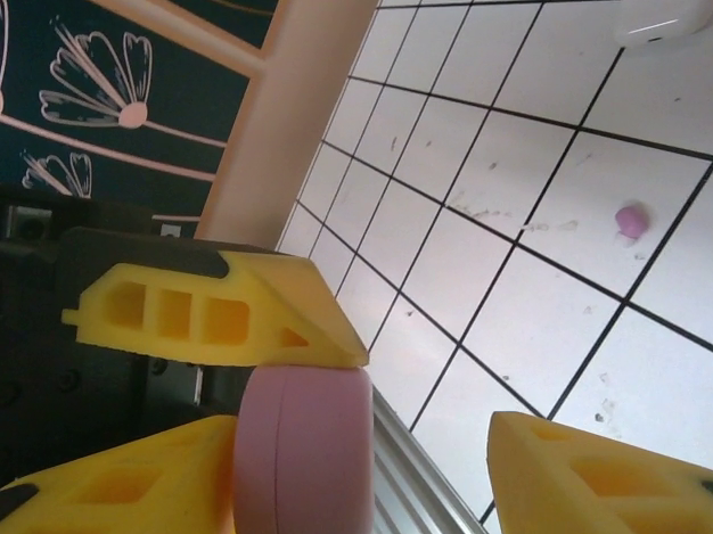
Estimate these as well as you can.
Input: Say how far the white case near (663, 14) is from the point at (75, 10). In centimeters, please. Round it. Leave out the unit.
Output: 63
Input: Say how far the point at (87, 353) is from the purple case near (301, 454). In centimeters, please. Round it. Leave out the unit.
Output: 8
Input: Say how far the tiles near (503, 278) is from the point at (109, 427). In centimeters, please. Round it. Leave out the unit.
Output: 31
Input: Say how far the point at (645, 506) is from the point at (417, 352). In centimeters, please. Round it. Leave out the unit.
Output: 38
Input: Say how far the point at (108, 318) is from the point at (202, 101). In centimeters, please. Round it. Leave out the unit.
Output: 64
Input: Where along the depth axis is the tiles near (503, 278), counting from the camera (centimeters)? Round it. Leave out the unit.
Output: 37
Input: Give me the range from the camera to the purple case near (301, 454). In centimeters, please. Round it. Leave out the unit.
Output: 8
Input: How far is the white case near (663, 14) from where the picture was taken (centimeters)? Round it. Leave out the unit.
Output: 30
